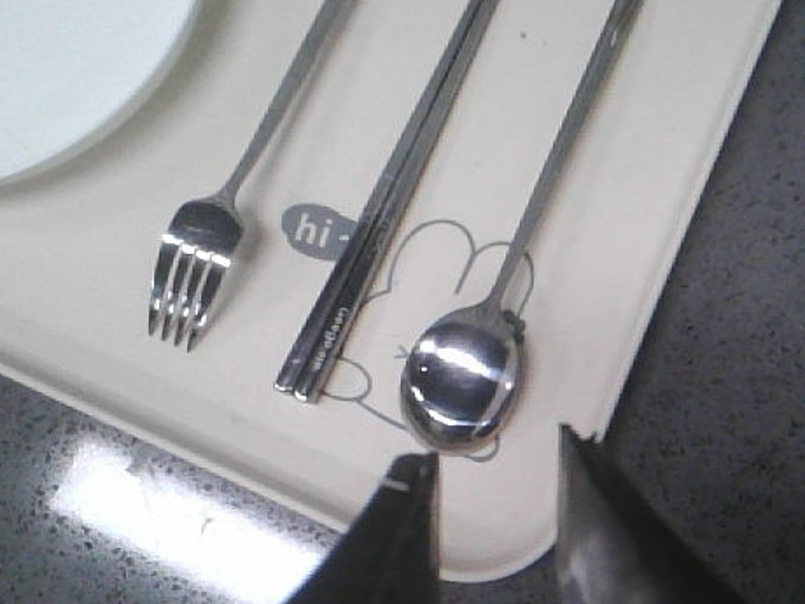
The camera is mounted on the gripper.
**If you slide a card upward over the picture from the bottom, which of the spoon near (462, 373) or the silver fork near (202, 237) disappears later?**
the silver fork

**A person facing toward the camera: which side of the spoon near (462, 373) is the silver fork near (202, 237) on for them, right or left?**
right

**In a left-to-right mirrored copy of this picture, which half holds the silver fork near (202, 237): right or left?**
right

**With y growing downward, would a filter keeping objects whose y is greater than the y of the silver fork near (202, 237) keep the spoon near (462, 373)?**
yes

